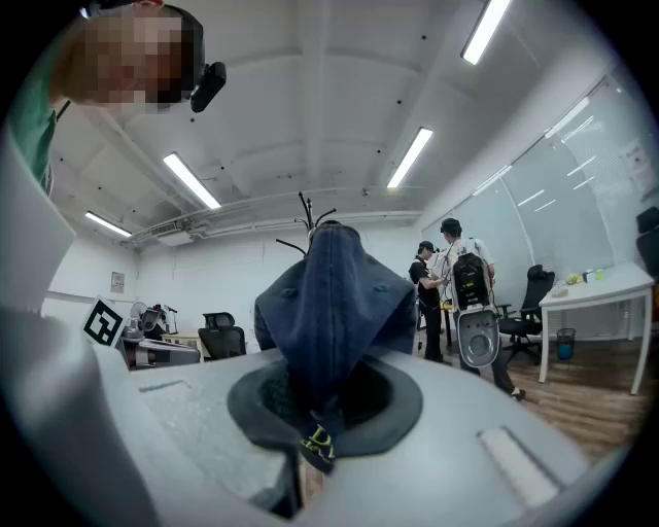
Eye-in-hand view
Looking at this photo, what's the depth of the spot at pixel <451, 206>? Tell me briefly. From the viewpoint of this photo, the spot at pixel <451, 206> is 2.646 meters away.
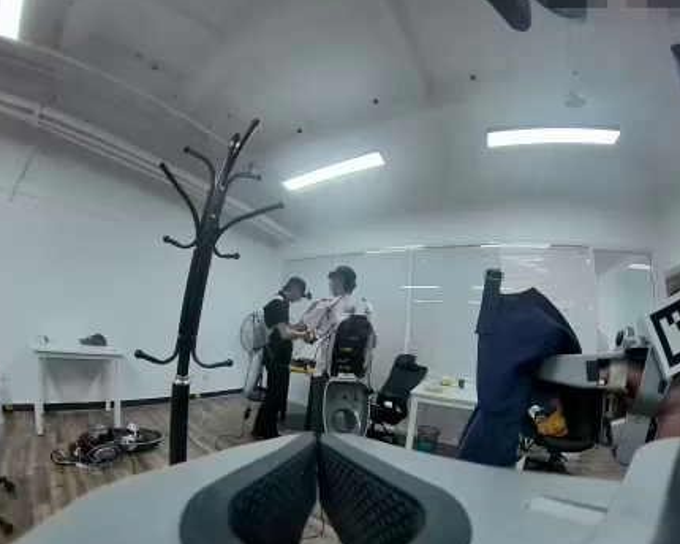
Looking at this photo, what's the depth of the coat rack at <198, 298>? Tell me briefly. From the viewpoint of this photo, the coat rack at <198, 298> is 0.603 meters away.
